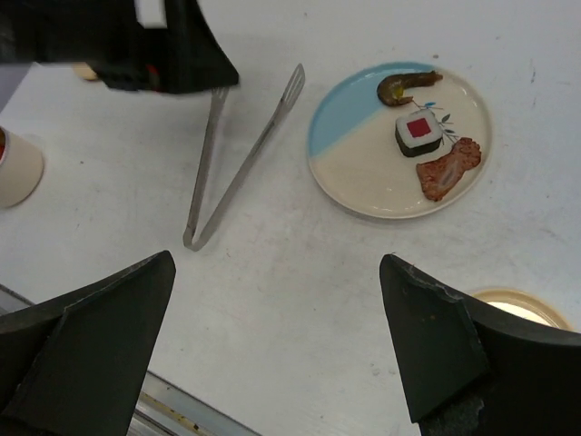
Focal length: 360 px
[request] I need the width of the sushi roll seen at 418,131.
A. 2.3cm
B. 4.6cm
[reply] B
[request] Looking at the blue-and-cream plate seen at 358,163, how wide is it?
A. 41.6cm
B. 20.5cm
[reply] B
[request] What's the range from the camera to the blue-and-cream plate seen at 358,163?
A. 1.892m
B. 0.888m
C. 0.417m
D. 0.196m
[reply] C
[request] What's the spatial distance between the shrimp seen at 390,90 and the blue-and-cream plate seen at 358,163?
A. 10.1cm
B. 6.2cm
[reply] A
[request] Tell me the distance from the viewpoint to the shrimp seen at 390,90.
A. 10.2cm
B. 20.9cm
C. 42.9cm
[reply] C
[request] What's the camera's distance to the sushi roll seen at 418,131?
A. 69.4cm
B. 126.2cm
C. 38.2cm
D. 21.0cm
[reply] C
